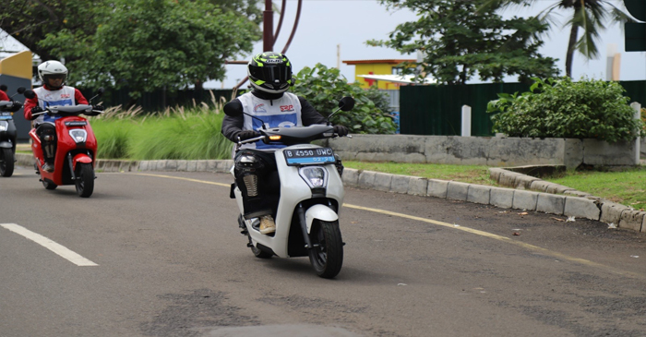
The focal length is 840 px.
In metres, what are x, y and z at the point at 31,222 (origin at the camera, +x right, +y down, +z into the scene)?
(-3.01, 0.55, 8.73)

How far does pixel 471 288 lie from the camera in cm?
582

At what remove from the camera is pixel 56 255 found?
6844mm

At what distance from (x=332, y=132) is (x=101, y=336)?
2546mm

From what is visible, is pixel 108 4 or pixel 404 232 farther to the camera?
pixel 108 4

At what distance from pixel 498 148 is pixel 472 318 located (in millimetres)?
9182

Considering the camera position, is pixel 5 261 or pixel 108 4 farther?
pixel 108 4

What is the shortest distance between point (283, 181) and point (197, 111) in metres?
15.1

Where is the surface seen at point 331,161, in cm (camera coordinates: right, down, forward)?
(6, -5, 618)

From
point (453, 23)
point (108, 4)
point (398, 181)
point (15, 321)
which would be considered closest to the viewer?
point (15, 321)

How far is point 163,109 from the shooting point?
29688 millimetres

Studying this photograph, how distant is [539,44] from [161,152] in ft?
42.2

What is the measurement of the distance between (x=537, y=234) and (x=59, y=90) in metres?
7.03

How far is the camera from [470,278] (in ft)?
20.3

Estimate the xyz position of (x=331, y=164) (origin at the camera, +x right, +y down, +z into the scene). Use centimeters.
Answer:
(6, -3, 623)

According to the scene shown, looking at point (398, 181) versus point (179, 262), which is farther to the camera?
point (398, 181)

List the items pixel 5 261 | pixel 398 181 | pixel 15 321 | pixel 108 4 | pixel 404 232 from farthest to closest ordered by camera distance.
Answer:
pixel 108 4, pixel 398 181, pixel 404 232, pixel 5 261, pixel 15 321

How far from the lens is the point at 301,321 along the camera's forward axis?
4.84 m

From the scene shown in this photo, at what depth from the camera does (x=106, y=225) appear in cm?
860

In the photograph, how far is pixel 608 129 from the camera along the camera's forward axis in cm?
1325

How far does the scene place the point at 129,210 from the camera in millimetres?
9805

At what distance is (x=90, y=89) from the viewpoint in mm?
30609

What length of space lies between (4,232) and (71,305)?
10.5 feet
